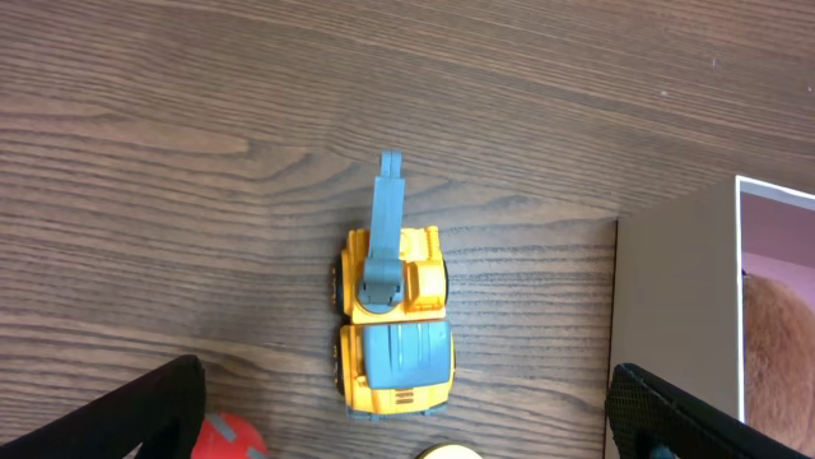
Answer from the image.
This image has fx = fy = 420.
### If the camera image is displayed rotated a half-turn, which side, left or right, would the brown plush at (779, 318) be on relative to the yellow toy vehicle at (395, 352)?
Left

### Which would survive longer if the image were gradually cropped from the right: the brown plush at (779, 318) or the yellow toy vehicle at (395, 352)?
The yellow toy vehicle

